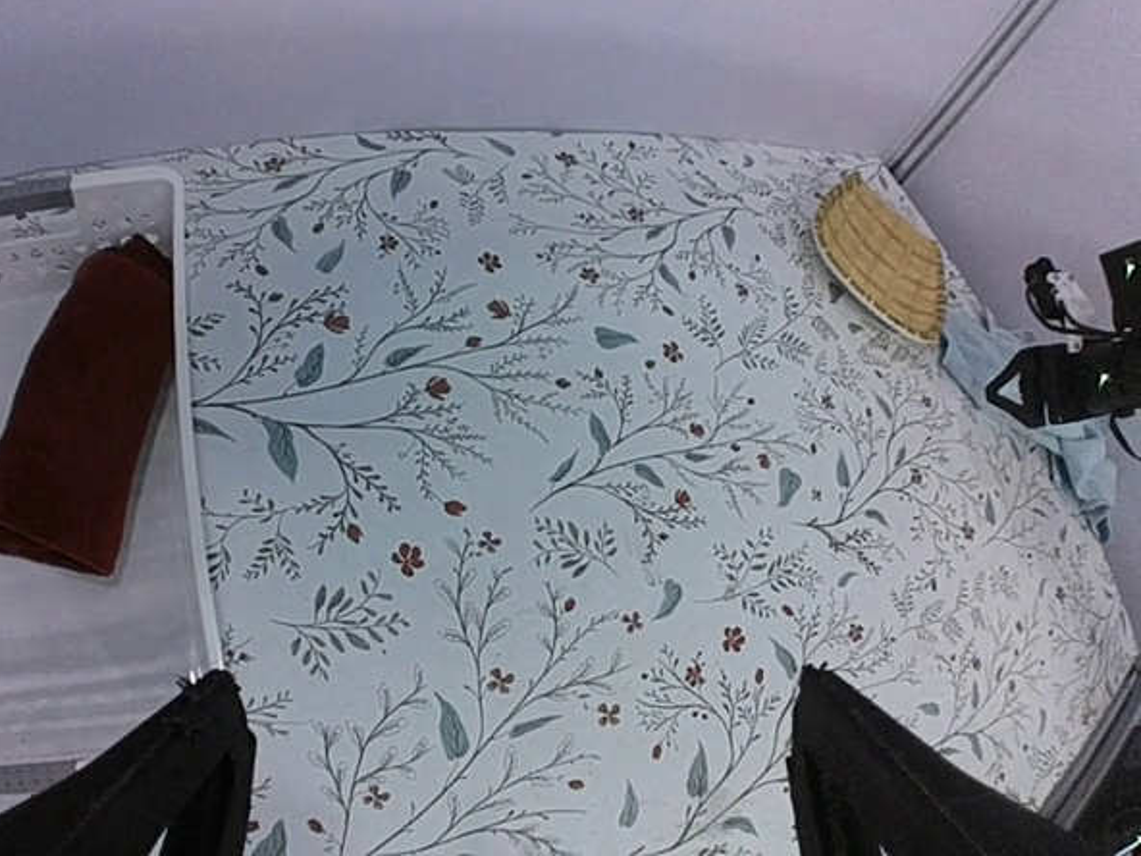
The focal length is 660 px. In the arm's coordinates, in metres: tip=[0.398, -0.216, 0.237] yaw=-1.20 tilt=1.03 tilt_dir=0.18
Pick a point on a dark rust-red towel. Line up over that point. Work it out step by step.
Dark rust-red towel: pixel (58, 475)
Spot straight below the gripper: (378, 731)
Offset right in the image ~ -0.163 m
Offset up in the image ~ 0.088 m
Image right, in the arm's axes = (cos(yaw), sin(yaw)) = (cos(-1.20), sin(-1.20)) = (0.362, -0.932)
Image up, in the arm's axes = (-sin(yaw), cos(yaw)) = (0.932, 0.362)
Move = offset right * image right + offset up * image up = -0.163 * (0.362, -0.932) + 0.088 * (0.932, 0.362) = (0.023, 0.184) m
Target = tip + move = (0.398, -0.216) + (0.023, 0.184) = (0.421, -0.032) m
Distance to move = sqrt(0.023**2 + 0.184**2) = 0.185 m
Lined up already (within 0.02 m)? 0.185 >= 0.02, so no
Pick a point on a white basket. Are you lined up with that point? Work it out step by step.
White basket: pixel (37, 662)
Spot straight below the gripper: (378, 731)
Offset right in the image ~ -0.176 m
Offset up in the image ~ 0.006 m
Image right, in the arm's axes = (cos(yaw), sin(yaw)) = (cos(-1.20), sin(-1.20)) = (0.362, -0.932)
Image up, in the arm's axes = (-sin(yaw), cos(yaw)) = (0.932, 0.362)
Move = offset right * image right + offset up * image up = -0.176 * (0.362, -0.932) + 0.006 * (0.932, 0.362) = (-0.058, 0.166) m
Target = tip + move = (0.398, -0.216) + (-0.058, 0.166) = (0.340, -0.050) m
Distance to move = sqrt((-0.058)**2 + 0.166**2) = 0.176 m
Lined up (within 0.02 m)? 0.176 >= 0.02, so no
